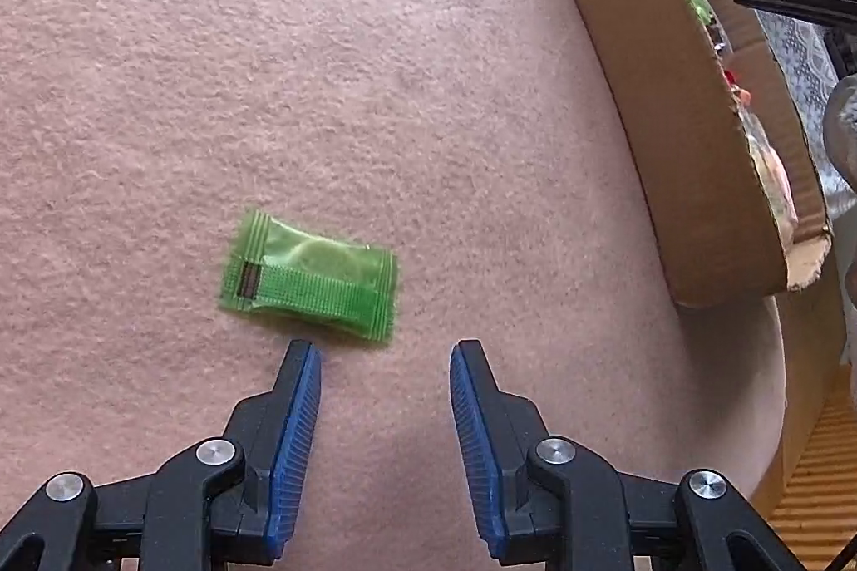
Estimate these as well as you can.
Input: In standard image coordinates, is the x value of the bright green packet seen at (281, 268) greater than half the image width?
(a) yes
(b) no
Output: (b) no
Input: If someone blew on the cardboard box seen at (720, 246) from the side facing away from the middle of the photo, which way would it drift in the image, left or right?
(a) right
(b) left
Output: (b) left
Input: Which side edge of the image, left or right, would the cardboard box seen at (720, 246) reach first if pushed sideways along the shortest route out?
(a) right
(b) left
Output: (a) right
